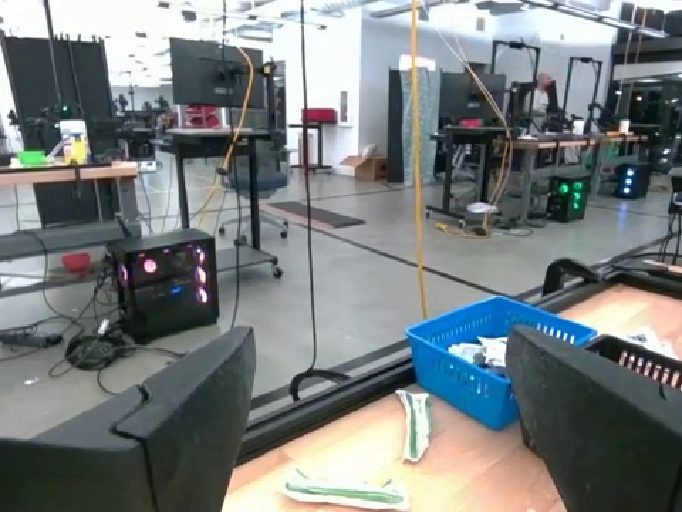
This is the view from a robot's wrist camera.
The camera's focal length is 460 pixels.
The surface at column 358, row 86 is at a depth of 4.82 metres.
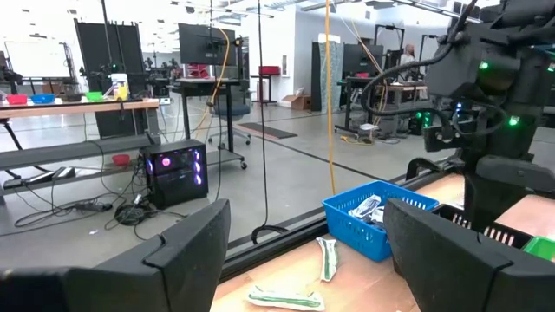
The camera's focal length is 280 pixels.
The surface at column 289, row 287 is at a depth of 0.33 metres.
